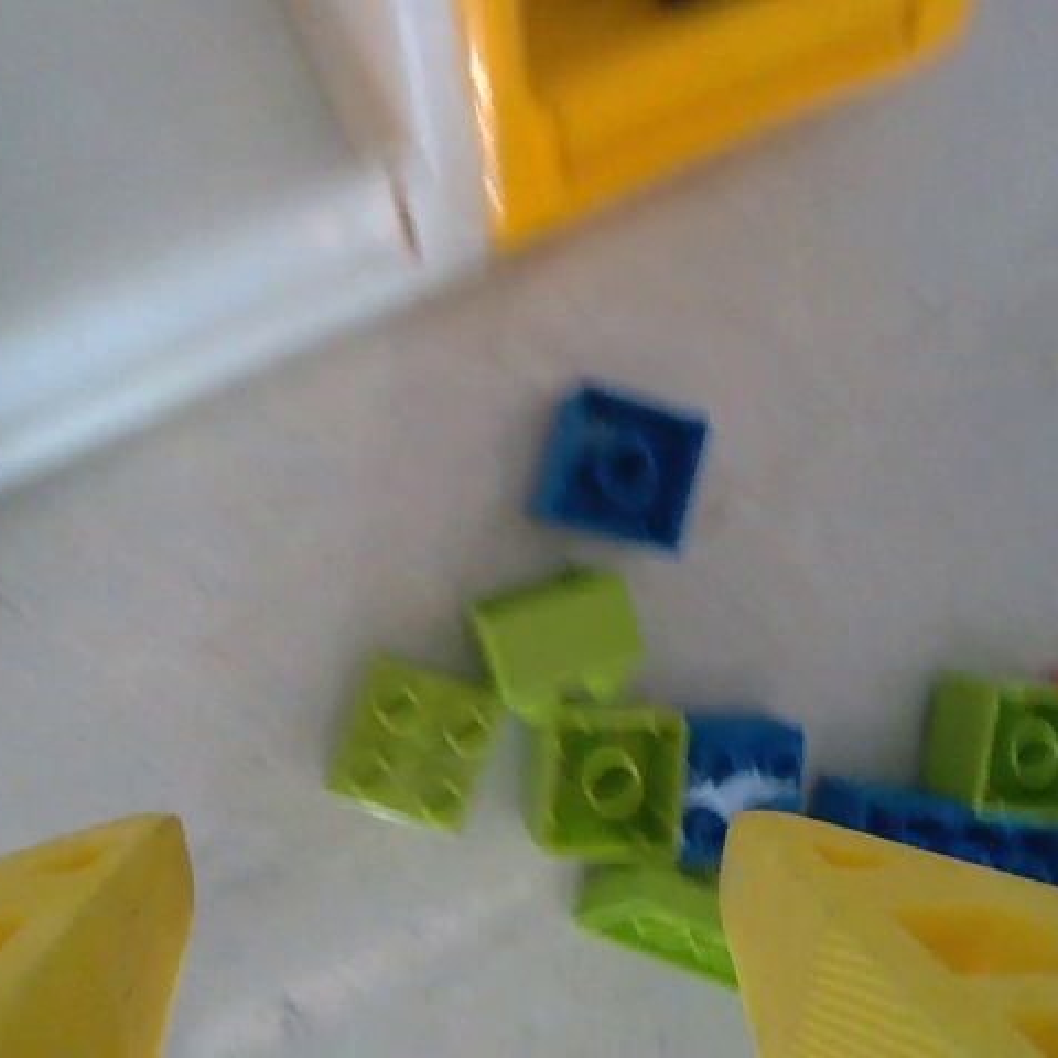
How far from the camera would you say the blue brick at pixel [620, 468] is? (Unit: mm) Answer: 192 mm
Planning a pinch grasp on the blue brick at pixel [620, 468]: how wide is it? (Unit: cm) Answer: 3.4 cm
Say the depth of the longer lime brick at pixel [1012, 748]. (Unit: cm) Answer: 20.8 cm
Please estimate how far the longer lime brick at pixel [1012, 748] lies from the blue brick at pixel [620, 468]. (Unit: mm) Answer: 120 mm
